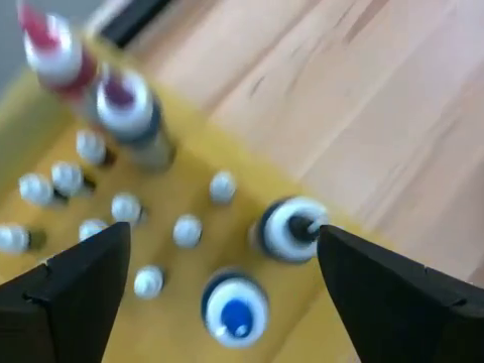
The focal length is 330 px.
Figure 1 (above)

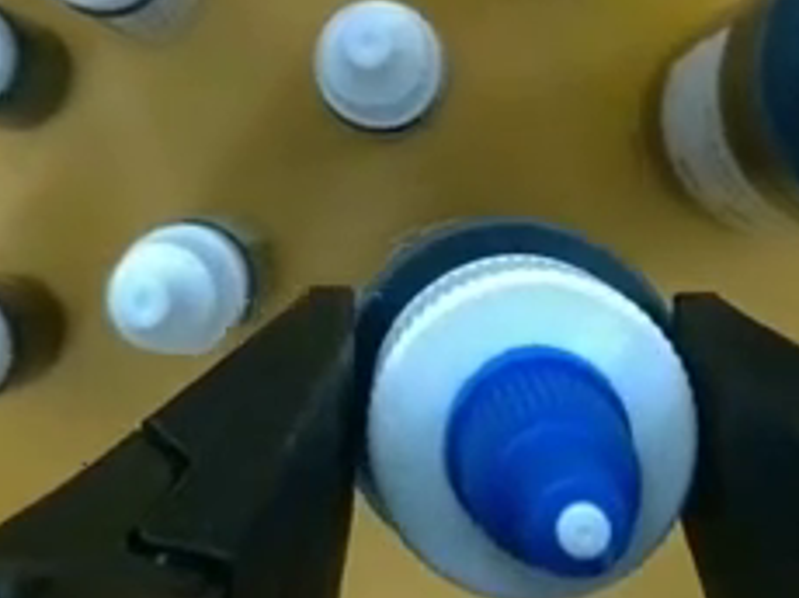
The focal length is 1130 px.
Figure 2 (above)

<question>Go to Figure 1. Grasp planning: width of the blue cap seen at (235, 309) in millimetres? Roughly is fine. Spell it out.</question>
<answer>Fifteen millimetres.</answer>
